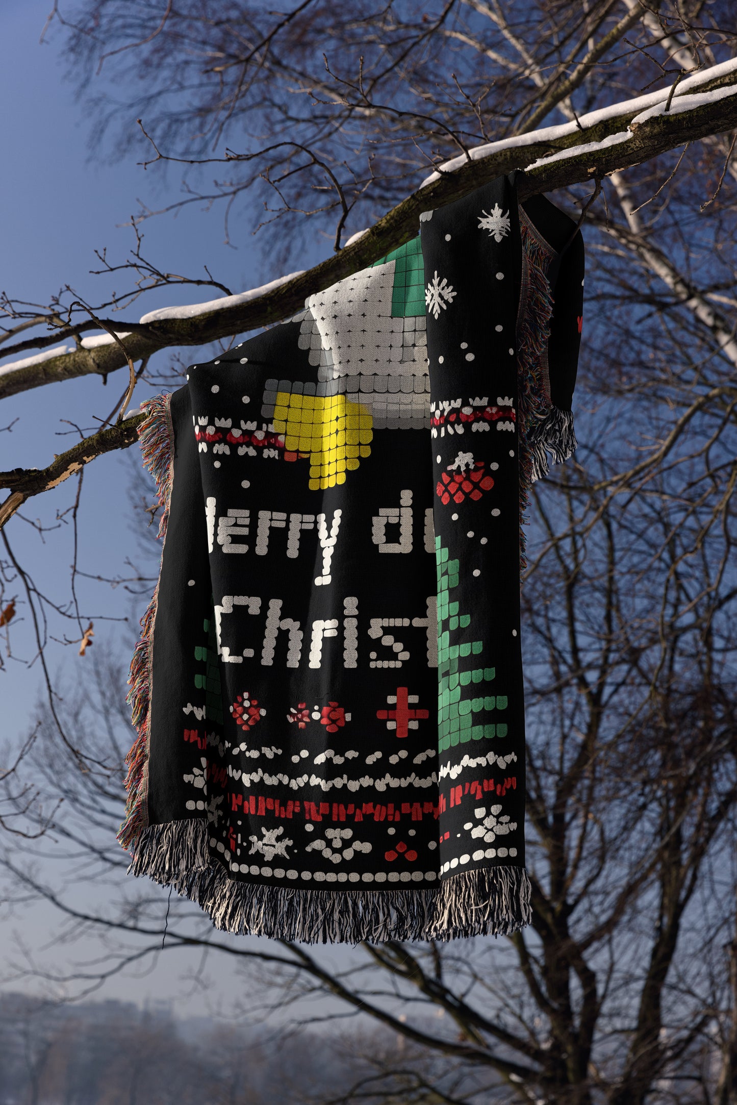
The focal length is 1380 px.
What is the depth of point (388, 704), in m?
2.028
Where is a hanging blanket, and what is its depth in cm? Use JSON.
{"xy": [357, 593], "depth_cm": 204.8}
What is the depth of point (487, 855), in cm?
185.6
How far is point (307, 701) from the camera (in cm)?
205.5
